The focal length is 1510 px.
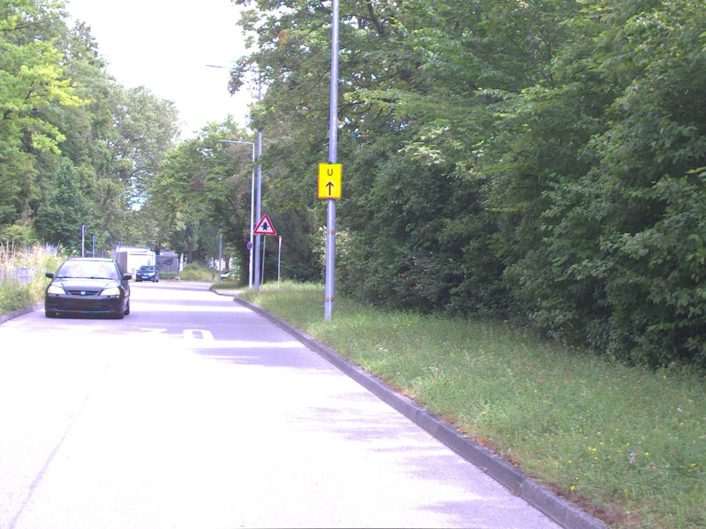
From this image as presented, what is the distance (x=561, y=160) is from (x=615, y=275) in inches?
86.3

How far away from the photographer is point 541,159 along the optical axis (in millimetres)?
19139

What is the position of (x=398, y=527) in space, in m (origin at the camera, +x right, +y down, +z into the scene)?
(0.25, 1.45, 8.38)

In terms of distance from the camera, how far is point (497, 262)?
987 inches

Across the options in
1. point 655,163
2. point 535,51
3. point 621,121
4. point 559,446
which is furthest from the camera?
point 535,51

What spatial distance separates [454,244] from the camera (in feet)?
87.4

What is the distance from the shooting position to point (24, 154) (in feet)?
219

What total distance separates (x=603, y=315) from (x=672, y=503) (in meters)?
11.2

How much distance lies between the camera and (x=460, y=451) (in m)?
11.6

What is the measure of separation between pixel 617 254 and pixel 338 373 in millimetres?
3971

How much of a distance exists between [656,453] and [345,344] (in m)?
13.4

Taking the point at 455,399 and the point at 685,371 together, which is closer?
the point at 455,399

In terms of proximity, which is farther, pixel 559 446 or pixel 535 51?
pixel 535 51

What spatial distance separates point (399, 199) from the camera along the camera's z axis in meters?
27.0

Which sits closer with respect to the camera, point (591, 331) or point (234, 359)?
point (591, 331)

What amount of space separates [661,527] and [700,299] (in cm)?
729

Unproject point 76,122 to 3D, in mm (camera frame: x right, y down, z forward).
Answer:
(-13606, -6928, 74322)

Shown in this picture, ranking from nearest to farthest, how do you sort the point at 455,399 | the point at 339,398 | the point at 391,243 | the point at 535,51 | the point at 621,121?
the point at 455,399, the point at 339,398, the point at 621,121, the point at 535,51, the point at 391,243

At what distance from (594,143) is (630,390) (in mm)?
5503

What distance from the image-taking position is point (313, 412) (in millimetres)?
14314

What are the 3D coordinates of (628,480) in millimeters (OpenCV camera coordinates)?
(1511, 1180, 8302)

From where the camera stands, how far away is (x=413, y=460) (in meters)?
11.0

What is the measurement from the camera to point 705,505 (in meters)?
7.42
